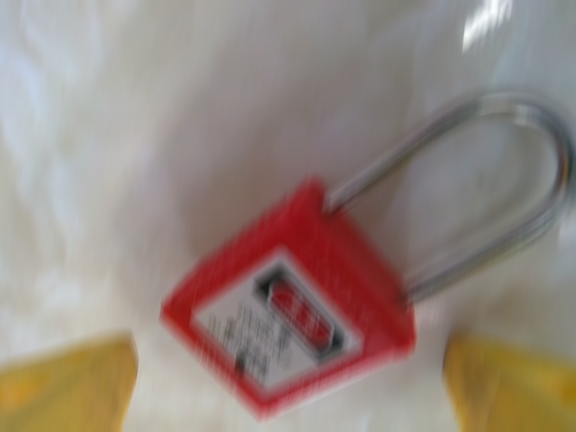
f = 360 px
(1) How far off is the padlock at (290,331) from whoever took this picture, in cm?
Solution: 7.6
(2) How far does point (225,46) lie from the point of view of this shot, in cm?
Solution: 7.6
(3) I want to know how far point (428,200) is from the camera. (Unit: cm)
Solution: 7.9
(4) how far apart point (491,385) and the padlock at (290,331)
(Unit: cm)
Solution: 4.4
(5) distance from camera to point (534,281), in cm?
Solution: 8.0
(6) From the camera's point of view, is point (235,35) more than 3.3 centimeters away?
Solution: yes
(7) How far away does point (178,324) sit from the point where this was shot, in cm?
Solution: 8.2
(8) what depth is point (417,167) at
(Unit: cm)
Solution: 7.7
